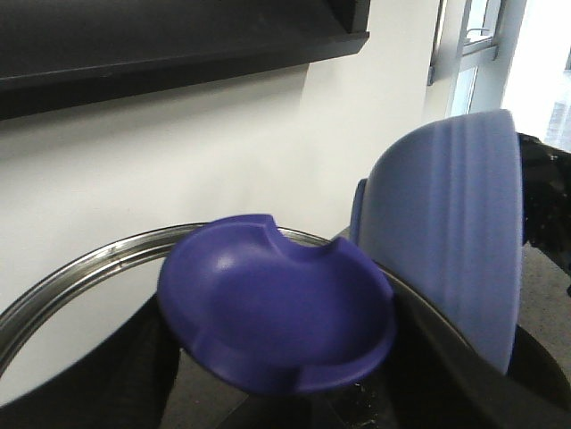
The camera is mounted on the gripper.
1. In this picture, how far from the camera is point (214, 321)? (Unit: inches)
4.2 inches
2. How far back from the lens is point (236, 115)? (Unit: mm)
457 millimetres
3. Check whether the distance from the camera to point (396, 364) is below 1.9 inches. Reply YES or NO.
NO
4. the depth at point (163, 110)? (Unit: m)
0.382 metres
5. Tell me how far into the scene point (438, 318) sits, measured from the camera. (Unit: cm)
9.9 centimetres
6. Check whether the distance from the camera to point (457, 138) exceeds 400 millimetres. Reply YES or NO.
NO
